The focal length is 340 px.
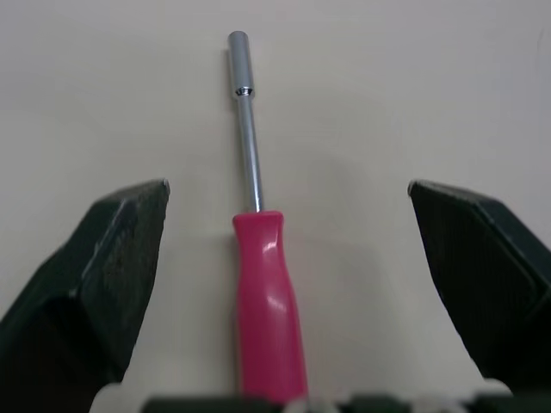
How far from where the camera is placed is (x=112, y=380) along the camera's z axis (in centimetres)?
6.6

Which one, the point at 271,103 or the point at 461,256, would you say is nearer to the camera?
the point at 461,256

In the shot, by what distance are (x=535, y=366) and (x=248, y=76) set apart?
14.8 centimetres

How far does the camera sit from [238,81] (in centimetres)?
15.8

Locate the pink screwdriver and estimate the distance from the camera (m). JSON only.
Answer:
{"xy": [268, 292], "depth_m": 0.111}

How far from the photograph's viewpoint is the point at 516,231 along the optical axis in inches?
2.45

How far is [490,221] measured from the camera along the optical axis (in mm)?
65

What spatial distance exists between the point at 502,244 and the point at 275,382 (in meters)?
0.07

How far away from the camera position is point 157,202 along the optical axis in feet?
0.29

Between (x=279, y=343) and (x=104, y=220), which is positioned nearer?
(x=104, y=220)

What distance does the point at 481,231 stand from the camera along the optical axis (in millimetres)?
66

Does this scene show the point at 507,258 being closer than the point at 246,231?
Yes

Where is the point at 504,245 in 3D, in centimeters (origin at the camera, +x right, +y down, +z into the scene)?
(4.2, 0.7, 6.1)

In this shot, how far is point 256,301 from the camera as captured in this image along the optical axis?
110 mm

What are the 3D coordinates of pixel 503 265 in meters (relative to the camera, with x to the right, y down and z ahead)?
(0.042, 0.011, 0.061)

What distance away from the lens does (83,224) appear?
0.211ft

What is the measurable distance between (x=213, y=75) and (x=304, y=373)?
0.454 ft

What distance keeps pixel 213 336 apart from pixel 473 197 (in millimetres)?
91
